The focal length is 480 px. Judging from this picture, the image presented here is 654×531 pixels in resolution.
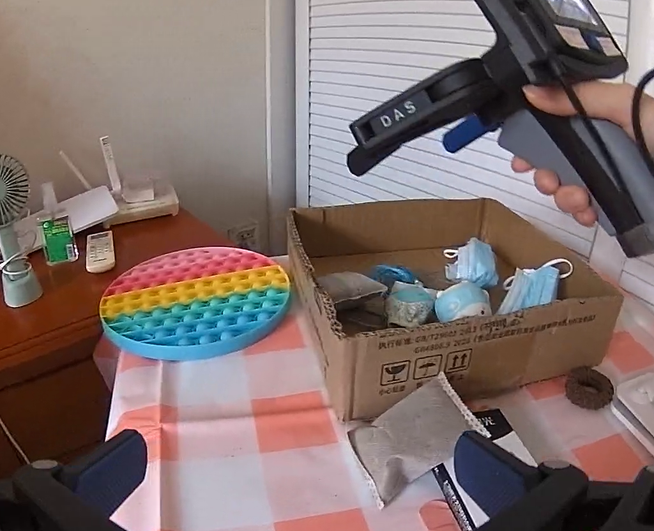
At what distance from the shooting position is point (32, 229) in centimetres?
73.2

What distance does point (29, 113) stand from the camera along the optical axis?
0.74m

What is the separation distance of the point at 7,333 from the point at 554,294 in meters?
0.63

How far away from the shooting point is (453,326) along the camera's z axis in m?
0.31

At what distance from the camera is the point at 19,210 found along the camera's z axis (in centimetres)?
54.9

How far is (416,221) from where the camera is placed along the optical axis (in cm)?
55.3

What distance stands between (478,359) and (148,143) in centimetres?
83.2

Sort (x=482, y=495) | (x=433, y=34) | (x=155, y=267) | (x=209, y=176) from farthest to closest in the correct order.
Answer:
(x=209, y=176) → (x=433, y=34) → (x=155, y=267) → (x=482, y=495)

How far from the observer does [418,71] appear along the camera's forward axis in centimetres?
78.6

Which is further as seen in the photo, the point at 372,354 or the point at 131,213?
the point at 131,213

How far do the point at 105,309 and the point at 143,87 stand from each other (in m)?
0.62

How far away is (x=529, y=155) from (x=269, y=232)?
994 millimetres

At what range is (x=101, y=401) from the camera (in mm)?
590

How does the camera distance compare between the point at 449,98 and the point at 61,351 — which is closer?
the point at 449,98

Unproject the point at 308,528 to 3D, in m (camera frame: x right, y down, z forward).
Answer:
(-0.010, 0.156, 0.253)

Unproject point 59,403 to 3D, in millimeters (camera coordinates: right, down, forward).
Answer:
(-361, 178, 549)

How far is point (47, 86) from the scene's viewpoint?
743 mm
